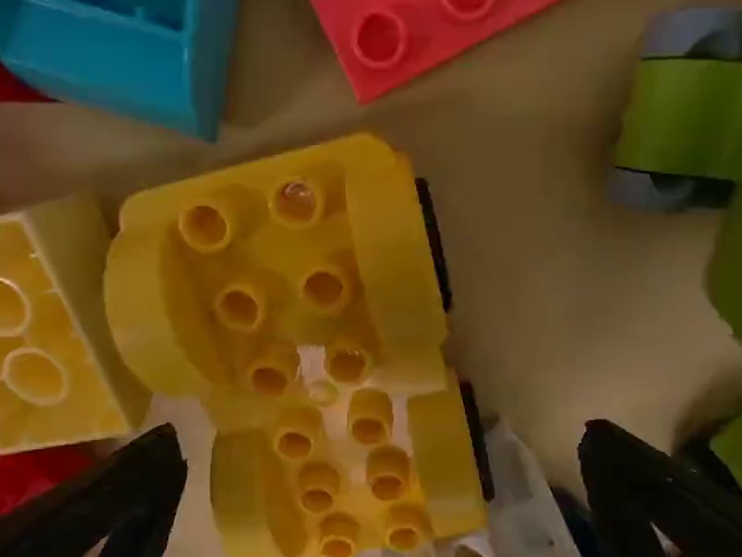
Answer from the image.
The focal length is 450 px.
Input: Which direction, right or left, should a viewer glance to move from the blue plastic block seen at column 140, row 58 over to the bright red plastic block seen at column 387, row 41 in this picture? Return JSON.
Output: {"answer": "right"}
Input: If I put my fingers on the right side of the bright red plastic block seen at column 387, row 41, from the camera's view, are they between the bright red plastic block seen at column 387, row 41 and the yellow-orange plastic block seen at column 67, row 388? Return JSON.
Output: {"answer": "no"}
Input: With a gradient filter shading the lower part of the frame, which of the bright red plastic block seen at column 387, row 41 or the yellow-orange plastic block seen at column 67, row 388 receives heavier shading? Return JSON.
Output: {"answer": "the yellow-orange plastic block"}
Input: From the camera's view, if the gripper moved a little leftward, would the space between it and the yellow-orange plastic block seen at column 67, row 388 get larger or smaller? Return JSON.
Output: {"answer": "smaller"}
Input: In a top-bottom mirrored copy of this photo, which side shows the blue plastic block seen at column 140, row 58, left or right? Return JSON.
Output: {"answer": "left"}
